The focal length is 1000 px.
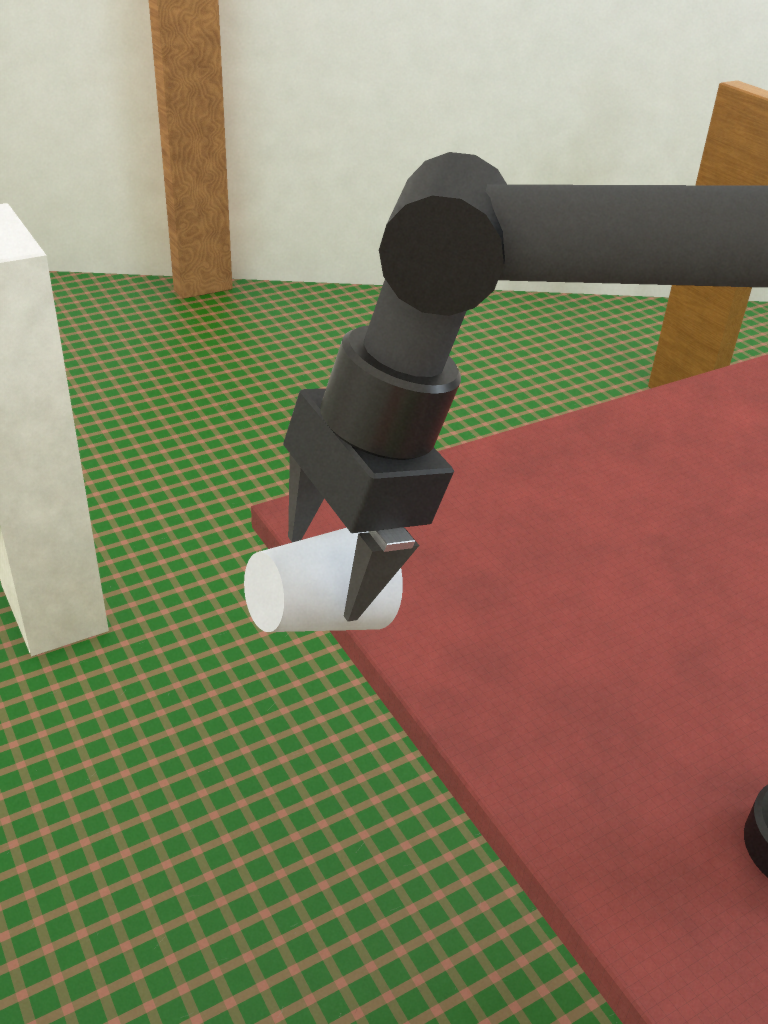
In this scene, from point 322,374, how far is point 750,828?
2489mm

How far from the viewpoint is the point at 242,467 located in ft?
8.681

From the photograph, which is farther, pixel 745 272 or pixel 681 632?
pixel 681 632

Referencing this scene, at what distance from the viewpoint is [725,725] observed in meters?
0.788

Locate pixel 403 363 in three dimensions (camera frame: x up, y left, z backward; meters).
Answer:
(0.076, -0.010, -0.517)

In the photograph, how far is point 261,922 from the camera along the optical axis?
163.0 centimetres

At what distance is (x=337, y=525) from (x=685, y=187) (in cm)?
56.1

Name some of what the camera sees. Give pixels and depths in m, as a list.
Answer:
- cup (313,587): 0.594 m

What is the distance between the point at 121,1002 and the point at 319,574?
47.75 inches

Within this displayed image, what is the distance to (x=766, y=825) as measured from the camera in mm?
673

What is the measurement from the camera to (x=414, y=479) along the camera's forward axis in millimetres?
541

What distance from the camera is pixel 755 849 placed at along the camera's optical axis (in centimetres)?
68.2

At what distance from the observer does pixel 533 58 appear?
312.4 cm

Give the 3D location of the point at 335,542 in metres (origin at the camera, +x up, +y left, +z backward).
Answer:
(-0.019, 0.030, -0.617)

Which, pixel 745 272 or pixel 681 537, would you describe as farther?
pixel 681 537

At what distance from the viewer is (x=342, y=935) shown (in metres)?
1.619

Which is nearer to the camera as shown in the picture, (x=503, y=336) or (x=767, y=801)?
(x=767, y=801)

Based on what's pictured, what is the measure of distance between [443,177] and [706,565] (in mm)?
581
